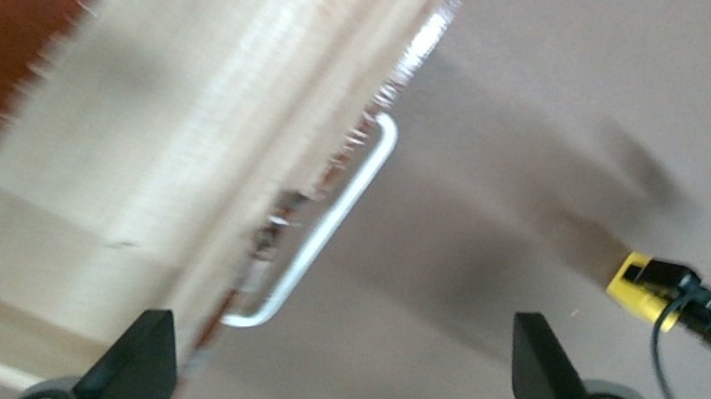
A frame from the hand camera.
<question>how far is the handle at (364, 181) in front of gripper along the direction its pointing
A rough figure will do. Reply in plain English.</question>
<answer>The gripper's remaining advance to be level with the handle at (364, 181) is 35 centimeters.</answer>
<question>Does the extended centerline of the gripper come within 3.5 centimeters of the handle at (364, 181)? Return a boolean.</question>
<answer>True</answer>
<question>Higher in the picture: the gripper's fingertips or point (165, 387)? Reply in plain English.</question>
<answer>In the picture, the gripper's fingertips appear higher than point (165, 387).</answer>
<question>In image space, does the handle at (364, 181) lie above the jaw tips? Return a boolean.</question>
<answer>True.</answer>
